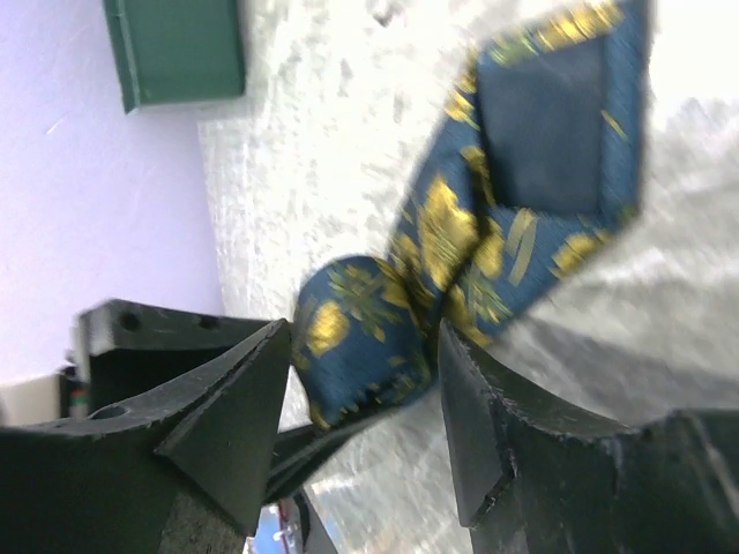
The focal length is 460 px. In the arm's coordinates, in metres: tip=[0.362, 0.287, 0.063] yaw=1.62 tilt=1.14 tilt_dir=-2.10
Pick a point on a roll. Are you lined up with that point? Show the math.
Roll: pixel (359, 336)
Spot straight below the gripper: (455, 308)
Offset right in the picture ≈ -0.011 m
Offset up in the picture ≈ -0.008 m
Picture right, in the arm's axes = (cos(yaw), sin(yaw)) = (cos(1.62), sin(1.62)) = (-0.049, 0.999)
Picture up, in the arm's axes = (-sin(yaw), cos(yaw)) = (-0.999, -0.049)
Move = offset right * picture right + offset up * picture up = -0.011 * (-0.049, 0.999) + (-0.008) * (-0.999, -0.049) = (0.009, -0.011) m
New position = tip + move = (0.362, 0.287) + (0.009, -0.011) = (0.371, 0.276) m
Length of the move = sqrt(0.009^2 + (-0.011)^2) = 0.014 m
Lined up (within 0.02 m)? 0.014 < 0.02, so yes
